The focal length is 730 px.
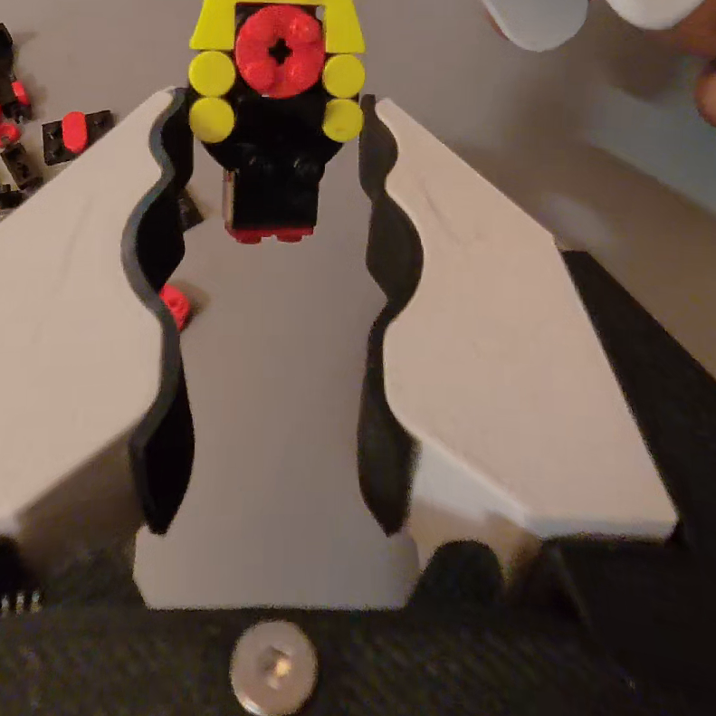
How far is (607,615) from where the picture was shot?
0.07 metres

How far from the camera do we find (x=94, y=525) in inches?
2.77

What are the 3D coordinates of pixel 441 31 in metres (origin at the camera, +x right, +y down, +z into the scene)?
(0.031, -0.122, 0.252)

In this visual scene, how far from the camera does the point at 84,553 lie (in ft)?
0.23

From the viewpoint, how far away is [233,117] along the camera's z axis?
12.0cm

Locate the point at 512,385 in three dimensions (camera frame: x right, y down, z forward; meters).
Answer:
(0.016, 0.001, 0.081)

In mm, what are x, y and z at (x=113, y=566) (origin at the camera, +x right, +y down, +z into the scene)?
(-20, 16, 64)

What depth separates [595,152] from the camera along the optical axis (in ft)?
0.78

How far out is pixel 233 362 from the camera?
214 millimetres

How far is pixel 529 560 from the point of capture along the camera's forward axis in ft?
0.24

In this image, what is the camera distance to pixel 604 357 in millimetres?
84

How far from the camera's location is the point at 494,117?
0.789 ft
